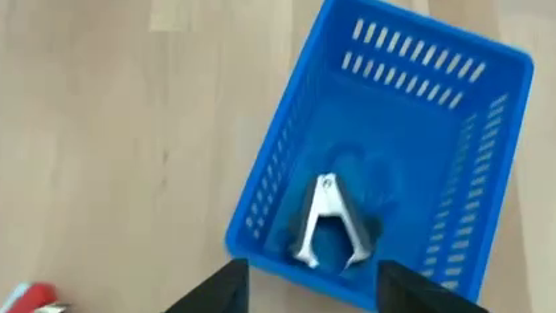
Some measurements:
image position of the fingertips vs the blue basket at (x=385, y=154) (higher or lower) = lower
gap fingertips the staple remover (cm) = 13.4
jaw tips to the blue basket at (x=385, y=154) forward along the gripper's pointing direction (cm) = 16.0
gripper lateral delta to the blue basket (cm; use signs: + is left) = -5.6
